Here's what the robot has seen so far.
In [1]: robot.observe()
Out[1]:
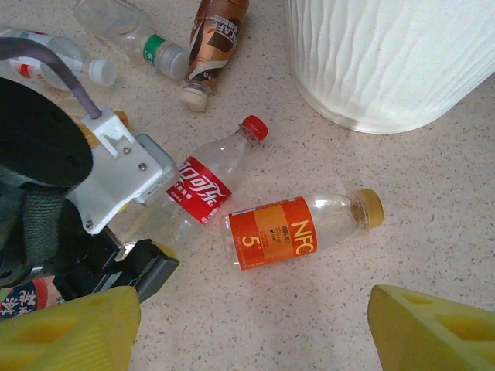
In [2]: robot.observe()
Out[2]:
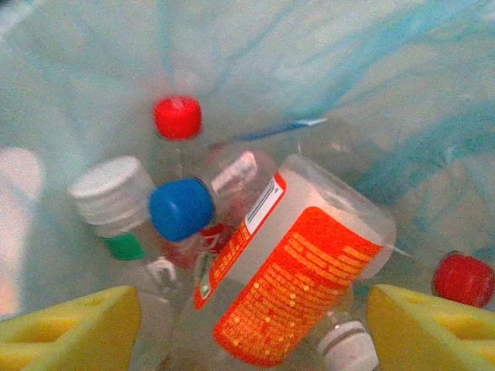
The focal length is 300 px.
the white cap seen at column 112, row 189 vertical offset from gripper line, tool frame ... Up by 6 mm
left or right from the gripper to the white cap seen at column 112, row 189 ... Left
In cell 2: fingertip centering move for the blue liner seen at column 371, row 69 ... Right by 82 mm; up by 54 mm
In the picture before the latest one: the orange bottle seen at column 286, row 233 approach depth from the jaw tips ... 163 mm
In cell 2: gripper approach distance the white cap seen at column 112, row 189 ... 64 mm
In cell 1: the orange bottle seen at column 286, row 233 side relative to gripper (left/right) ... Right
